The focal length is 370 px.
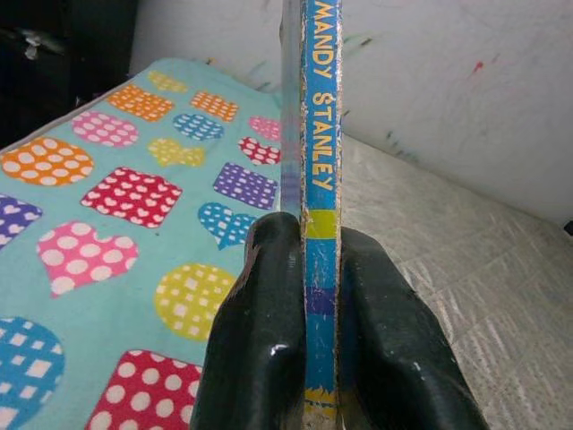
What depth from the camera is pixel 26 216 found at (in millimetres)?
504

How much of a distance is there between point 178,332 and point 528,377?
2.062 ft

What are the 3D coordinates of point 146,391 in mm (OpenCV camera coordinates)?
(-156, 191, 398)

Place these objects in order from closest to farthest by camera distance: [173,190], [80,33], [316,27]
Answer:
[316,27]
[173,190]
[80,33]

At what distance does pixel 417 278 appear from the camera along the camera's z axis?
76.6 cm

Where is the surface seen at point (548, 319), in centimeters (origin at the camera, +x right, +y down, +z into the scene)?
(61.3, 24.4, 86.1)

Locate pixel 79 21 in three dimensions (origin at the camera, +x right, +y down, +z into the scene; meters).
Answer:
(-0.515, -0.479, 0.891)

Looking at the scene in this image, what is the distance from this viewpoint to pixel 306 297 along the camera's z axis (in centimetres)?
7.0

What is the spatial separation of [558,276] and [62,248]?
4.111ft

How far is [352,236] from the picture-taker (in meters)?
0.082

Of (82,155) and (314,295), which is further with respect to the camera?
(82,155)

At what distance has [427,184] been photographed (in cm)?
122.6

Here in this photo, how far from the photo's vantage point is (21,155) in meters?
0.582

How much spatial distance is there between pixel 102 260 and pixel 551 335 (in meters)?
0.916

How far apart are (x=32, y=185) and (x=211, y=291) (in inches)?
12.44

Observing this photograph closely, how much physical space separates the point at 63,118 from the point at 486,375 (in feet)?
2.946

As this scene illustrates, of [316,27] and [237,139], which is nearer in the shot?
[316,27]

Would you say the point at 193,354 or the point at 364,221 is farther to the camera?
the point at 364,221

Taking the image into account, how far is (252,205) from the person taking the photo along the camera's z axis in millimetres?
729

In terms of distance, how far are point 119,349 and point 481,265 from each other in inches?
33.76

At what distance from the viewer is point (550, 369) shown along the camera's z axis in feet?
2.336

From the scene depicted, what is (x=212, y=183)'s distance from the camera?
0.732m

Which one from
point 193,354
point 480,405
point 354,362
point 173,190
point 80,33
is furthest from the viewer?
point 80,33
